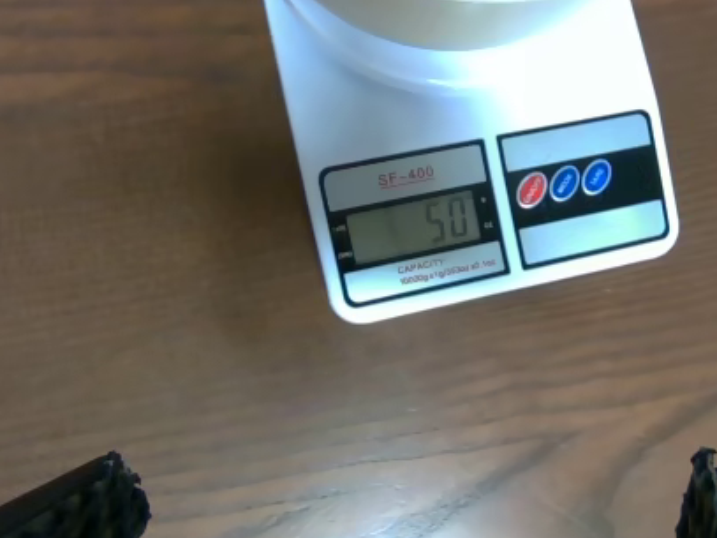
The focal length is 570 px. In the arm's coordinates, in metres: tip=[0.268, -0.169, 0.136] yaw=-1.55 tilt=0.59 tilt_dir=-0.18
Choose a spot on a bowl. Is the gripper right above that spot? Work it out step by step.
Bowl: at (430, 16)
Going straight down, the gripper lands at: (367, 418)
Gap right in the image: about 0.010 m
Gap up in the image: about 0.120 m
Image right, in the arm's axes = (cos(yaw), sin(yaw)) = (cos(-1.55), sin(-1.55)) = (0.021, -1.000)
Image up, in the arm's axes = (-sin(yaw), cos(yaw)) = (1.000, 0.021)
Move = gap right * image right + gap up * image up = 0.010 * (0.021, -1.000) + 0.120 * (1.000, 0.021) = (0.120, -0.007) m
Goal = tip + move = (0.268, -0.169) + (0.120, -0.007) = (0.388, -0.176) m
Length of the move = sqrt(0.120^2 + (-0.007)^2) = 0.120 m
Lined up (within 0.02 m)? 0.120 >= 0.02, so no
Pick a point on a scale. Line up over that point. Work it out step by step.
Scale: at (485, 166)
Going straight down, the gripper lands at: (367, 418)
Gap right in the image: about 0.044 m
Gap up in the image: about 0.102 m
Image right, in the arm's axes = (cos(yaw), sin(yaw)) = (cos(-1.55), sin(-1.55)) = (0.021, -1.000)
Image up, in the arm's axes = (-sin(yaw), cos(yaw)) = (1.000, 0.021)
Move = gap right * image right + gap up * image up = 0.044 * (0.021, -1.000) + 0.102 * (1.000, 0.021) = (0.103, -0.042) m
Goal = tip + move = (0.268, -0.169) + (0.103, -0.042) = (0.371, -0.211) m
Length of the move = sqrt(0.103^2 + (-0.042)^2) = 0.111 m
Lined up before the move (within 0.02 m)? 0.111 >= 0.02, so no
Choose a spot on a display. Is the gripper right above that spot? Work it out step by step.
Display: at (425, 224)
Going straight down, the gripper lands at: (367, 418)
Gap right in the image: about 0.021 m
Gap up in the image: about 0.078 m
Image right, in the arm's axes = (cos(yaw), sin(yaw)) = (cos(-1.55), sin(-1.55)) = (0.021, -1.000)
Image up, in the arm's axes = (-sin(yaw), cos(yaw)) = (1.000, 0.021)
Move = gap right * image right + gap up * image up = 0.021 * (0.021, -1.000) + 0.078 * (1.000, 0.021) = (0.078, -0.019) m
Goal = tip + move = (0.268, -0.169) + (0.078, -0.019) = (0.346, -0.188) m
Length of the move = sqrt(0.078^2 + (-0.019)^2) = 0.080 m
Lined up (within 0.02 m)? 0.080 >= 0.02, so no
